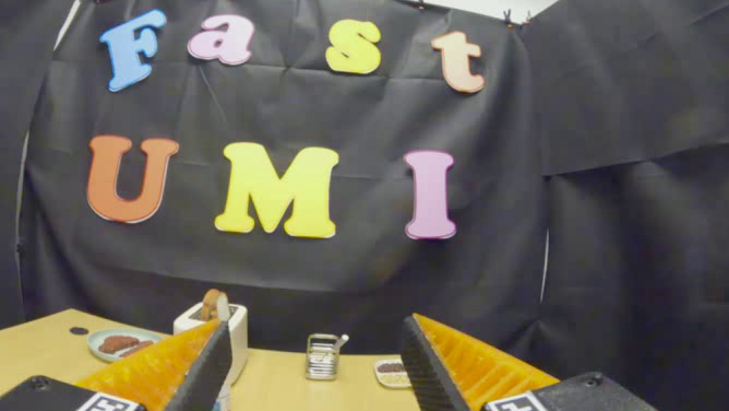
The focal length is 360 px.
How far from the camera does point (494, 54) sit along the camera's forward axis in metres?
1.16

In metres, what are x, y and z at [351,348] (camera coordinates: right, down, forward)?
(-0.024, 0.463, 0.942)

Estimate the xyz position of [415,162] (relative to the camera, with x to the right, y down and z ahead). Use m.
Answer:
(0.153, -0.144, 1.049)

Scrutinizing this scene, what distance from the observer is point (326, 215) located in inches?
39.22

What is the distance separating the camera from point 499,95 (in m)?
1.12

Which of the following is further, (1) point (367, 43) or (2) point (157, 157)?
(1) point (367, 43)

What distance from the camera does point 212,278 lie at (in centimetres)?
91.6

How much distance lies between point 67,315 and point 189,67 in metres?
1.04

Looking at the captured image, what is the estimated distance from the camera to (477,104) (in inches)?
43.58

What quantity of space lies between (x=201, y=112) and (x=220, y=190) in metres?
0.31

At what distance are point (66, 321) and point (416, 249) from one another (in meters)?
1.07

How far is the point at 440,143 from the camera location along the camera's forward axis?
1.08 metres

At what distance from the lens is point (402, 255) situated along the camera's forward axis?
3.278 ft

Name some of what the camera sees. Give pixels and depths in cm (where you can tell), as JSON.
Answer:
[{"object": "white toaster", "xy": [236, 328]}, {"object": "small shiny cup", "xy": [322, 357], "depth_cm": 73.2}, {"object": "small dish", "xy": [389, 372], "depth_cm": 74.4}]

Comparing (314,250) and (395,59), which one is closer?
(314,250)

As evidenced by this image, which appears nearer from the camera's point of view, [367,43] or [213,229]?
[213,229]

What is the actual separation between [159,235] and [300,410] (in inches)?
27.31

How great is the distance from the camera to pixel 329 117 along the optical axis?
3.493ft
